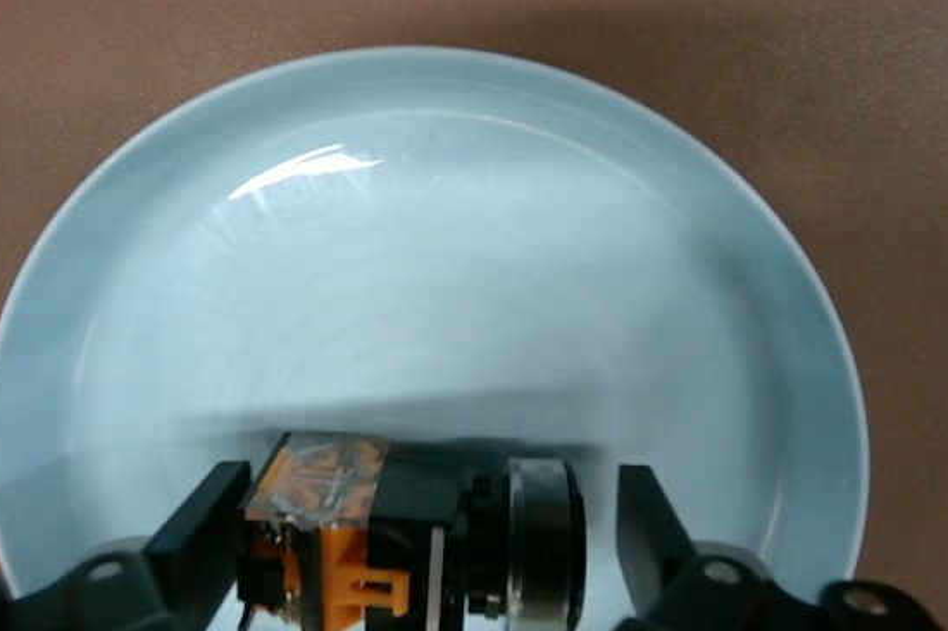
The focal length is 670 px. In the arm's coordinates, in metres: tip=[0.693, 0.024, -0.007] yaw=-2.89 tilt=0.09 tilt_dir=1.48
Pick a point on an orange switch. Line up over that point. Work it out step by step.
Orange switch: pixel (342, 580)
Going straight down, the gripper lands at: (434, 504)
Error right in the picture ≈ -0.013 m
Error up in the picture ≈ 0.009 m, ignoring height (the point only appears below the landing spot because of the viewpoint)
Picture right, in the arm's axes = (cos(yaw), sin(yaw)) = (cos(-2.89), sin(-2.89)) = (-0.969, -0.249)
Picture up, in the arm's axes = (-sin(yaw), cos(yaw)) = (0.249, -0.969)
Move = error right × picture right + error up × picture up = -0.013 × (-0.969, -0.249) + 0.009 × (0.249, -0.969) = (0.015, -0.005) m
Target = tip + move = (0.693, 0.024) + (0.015, -0.005) = (0.708, 0.019) m
Distance to move = √(0.015² + (-0.005)²) = 0.016 m
Lined up already (within 0.02 m)? 0.016 < 0.02, so yes
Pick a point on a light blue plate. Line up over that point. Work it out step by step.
Light blue plate: pixel (436, 228)
Going straight down, the gripper lands at: (434, 504)
Error right in the picture ≈ 0.005 m
Error up in the picture ≈ 0.071 m
Picture right, in the arm's axes = (cos(yaw), sin(yaw)) = (cos(-2.89), sin(-2.89)) = (-0.969, -0.249)
Picture up, in the arm's axes = (-sin(yaw), cos(yaw)) = (0.249, -0.969)
Move = error right × picture right + error up × picture up = 0.005 × (-0.969, -0.249) + 0.071 × (0.249, -0.969) = (0.013, -0.070) m
Target = tip + move = (0.693, 0.024) + (0.013, -0.070) = (0.706, -0.046) m
Distance to move = √(0.013² + (-0.070)²) = 0.071 m
Lined up already (within 0.02 m)? 0.071 ≥ 0.02, so no
